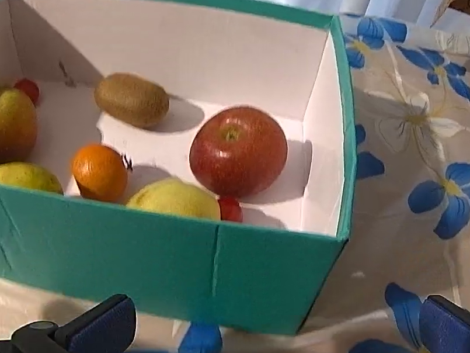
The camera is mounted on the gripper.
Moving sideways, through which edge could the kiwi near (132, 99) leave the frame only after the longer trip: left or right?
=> right
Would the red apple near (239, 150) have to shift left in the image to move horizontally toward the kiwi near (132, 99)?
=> yes
